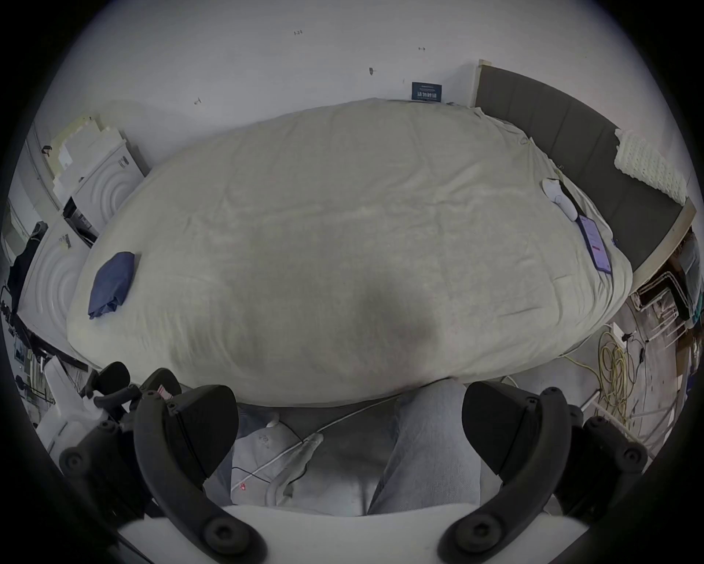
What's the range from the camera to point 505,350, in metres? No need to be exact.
About 0.23 m
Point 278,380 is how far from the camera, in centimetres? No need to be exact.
About 24 cm
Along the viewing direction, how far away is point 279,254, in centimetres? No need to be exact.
About 32 cm
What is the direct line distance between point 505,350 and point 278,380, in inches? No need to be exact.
About 12 in
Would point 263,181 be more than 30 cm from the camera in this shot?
Yes
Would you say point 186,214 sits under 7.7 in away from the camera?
No
